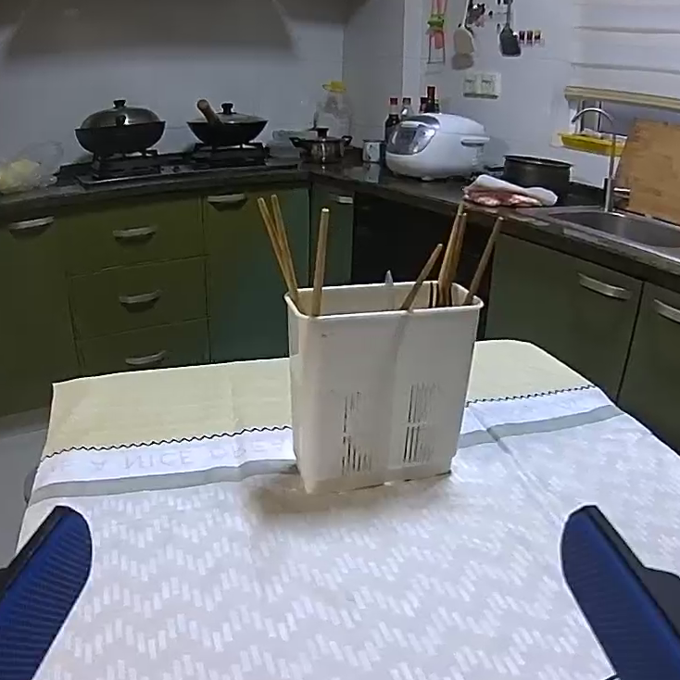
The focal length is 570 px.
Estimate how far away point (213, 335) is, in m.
1.980
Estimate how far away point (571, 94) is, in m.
1.554
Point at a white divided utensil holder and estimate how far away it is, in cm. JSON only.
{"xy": [379, 383], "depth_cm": 41.8}
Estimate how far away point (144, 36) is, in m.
1.897
